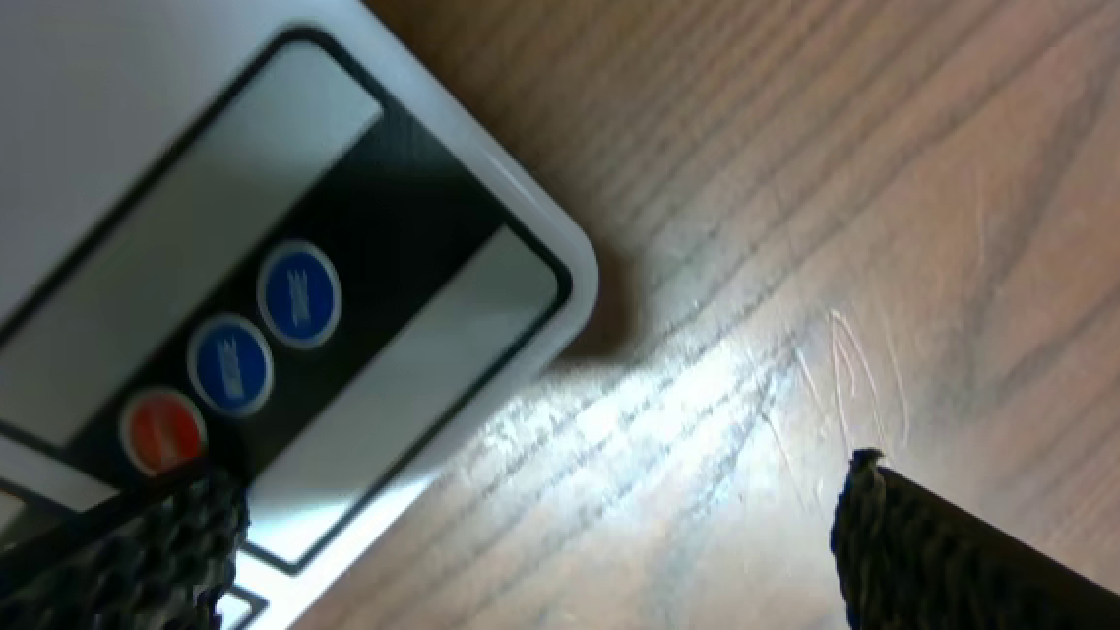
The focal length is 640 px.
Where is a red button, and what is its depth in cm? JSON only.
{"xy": [160, 422], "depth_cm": 9.0}
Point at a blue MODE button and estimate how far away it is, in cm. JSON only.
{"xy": [231, 355], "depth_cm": 8.9}
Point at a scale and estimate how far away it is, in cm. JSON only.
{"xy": [252, 274], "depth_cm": 8.6}
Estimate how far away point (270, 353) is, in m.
0.09
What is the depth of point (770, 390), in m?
0.14
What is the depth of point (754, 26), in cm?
11.5
